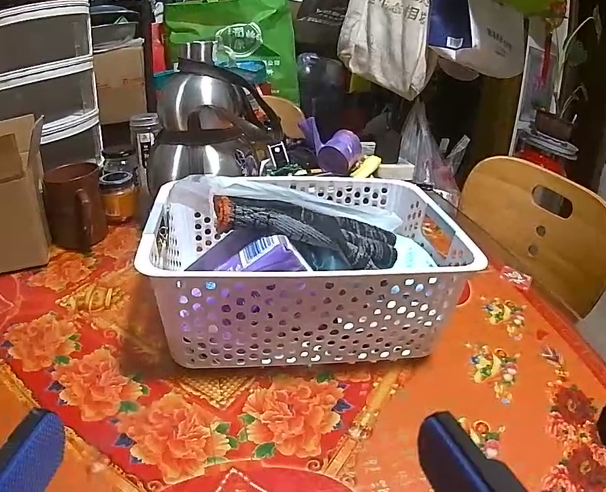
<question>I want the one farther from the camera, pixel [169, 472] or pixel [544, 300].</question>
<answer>Pixel [544, 300].</answer>
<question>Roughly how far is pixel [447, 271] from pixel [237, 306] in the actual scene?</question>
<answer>178 mm.</answer>
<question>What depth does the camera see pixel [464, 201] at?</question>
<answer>917 mm.</answer>
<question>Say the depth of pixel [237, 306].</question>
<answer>325 mm.</answer>
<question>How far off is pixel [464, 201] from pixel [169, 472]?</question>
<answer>844 mm.</answer>
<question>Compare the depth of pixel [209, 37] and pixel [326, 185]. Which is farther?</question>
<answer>Pixel [209, 37].</answer>
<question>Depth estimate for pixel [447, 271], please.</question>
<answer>339 mm.</answer>
